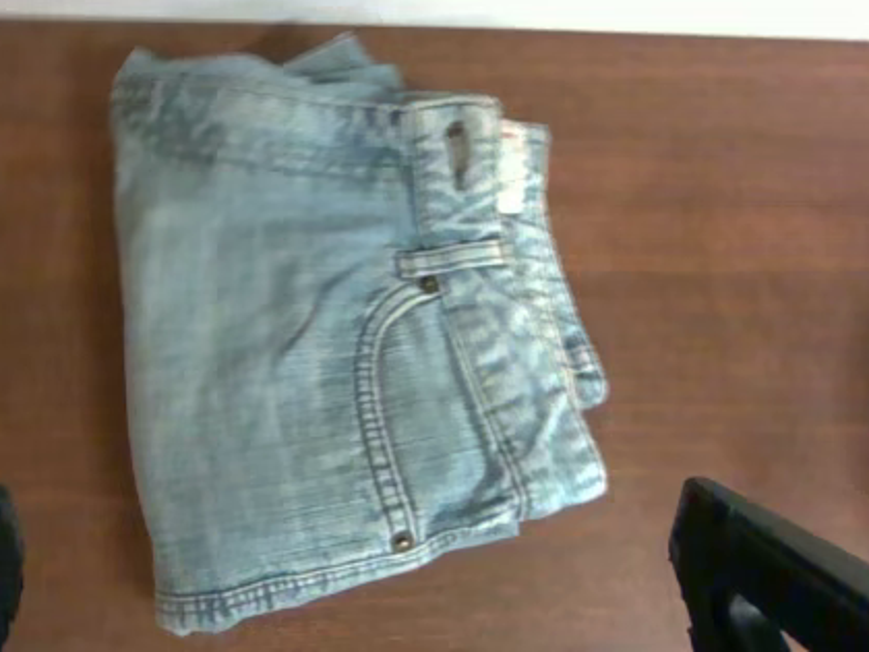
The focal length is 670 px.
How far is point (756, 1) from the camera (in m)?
0.380
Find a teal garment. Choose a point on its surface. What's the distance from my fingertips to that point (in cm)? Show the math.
Where the fingertips would meet: at (344, 519), depth ≈ 9.5 cm
Teal garment: at (365, 371), depth ≈ 29.2 cm
Ahead = object depth - fingertip depth = 29.2 - 9.5 = 19.7 cm
Right of the fingertips ≈ 0.7 cm
Down from the fingertips ≈ 0.5 cm
Straight-line distance = √(ahead² + right² + down²) = √(19.7² + 0.7² + 0.5²) = 19.7 cm
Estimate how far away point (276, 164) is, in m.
0.314
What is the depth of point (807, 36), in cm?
41.2
